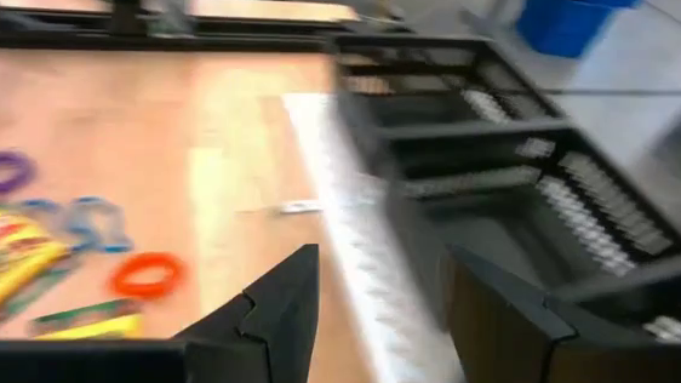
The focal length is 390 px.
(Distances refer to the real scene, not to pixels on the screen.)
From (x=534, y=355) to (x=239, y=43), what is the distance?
61.3 cm

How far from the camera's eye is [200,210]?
1.286 feet

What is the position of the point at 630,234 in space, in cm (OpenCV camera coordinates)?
(17.6, 2.6, 23.5)

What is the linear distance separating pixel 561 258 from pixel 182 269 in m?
0.301

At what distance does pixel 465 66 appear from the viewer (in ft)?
1.112

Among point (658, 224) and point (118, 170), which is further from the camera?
point (118, 170)

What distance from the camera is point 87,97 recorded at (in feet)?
1.534

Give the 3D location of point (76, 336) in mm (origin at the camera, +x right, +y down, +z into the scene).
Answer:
(-193, 106, 283)

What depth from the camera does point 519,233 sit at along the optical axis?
266 millimetres

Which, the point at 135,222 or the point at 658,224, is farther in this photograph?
the point at 135,222

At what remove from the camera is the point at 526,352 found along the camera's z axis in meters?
0.064

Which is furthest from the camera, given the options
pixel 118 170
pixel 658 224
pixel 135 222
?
pixel 118 170

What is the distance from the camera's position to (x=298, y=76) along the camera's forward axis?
58.3 centimetres

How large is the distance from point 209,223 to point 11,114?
0.868ft

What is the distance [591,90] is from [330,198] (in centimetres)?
299.7

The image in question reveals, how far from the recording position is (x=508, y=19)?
3.145 m

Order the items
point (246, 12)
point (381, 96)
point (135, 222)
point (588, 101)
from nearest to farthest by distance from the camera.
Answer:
point (381, 96) < point (135, 222) < point (246, 12) < point (588, 101)

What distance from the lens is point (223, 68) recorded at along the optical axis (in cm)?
56.0

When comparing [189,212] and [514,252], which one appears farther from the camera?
[189,212]

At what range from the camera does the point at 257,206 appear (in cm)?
40.8

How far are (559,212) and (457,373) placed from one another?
0.492 ft

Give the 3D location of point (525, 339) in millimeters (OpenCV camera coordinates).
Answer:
(31, 25, 64)

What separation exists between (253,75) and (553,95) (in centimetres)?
247.4
